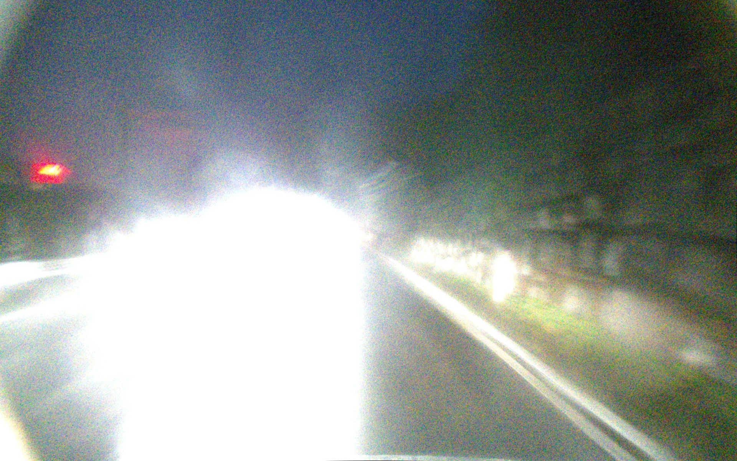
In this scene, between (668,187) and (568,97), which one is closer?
(668,187)

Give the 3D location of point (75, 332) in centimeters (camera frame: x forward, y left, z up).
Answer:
(906, 438, -146)

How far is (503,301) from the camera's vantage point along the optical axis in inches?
445

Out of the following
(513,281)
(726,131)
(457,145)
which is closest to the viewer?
(726,131)

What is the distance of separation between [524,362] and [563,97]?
1816cm

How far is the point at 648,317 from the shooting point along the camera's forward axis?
22.6ft

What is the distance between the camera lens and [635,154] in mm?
7819

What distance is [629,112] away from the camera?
831 cm

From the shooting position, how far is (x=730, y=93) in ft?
19.5

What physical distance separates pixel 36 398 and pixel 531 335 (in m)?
5.76

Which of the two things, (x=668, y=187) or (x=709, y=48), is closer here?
(x=709, y=48)

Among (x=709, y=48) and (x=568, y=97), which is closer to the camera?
(x=709, y=48)

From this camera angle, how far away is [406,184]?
230 feet

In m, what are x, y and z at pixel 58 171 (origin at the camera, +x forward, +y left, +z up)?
(30.84, 15.72, 2.63)

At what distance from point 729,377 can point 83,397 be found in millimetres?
5727

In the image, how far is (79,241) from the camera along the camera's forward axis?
15.8 metres

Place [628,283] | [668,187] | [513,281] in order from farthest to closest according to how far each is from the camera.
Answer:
[513,281], [628,283], [668,187]

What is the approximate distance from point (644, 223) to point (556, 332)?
1774 millimetres

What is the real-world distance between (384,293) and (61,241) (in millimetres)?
7784

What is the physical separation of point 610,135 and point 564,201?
5.34ft

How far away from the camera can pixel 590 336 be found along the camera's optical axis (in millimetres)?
7771

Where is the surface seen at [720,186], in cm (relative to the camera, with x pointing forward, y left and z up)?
(592, -330, 37)

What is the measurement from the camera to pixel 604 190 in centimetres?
881
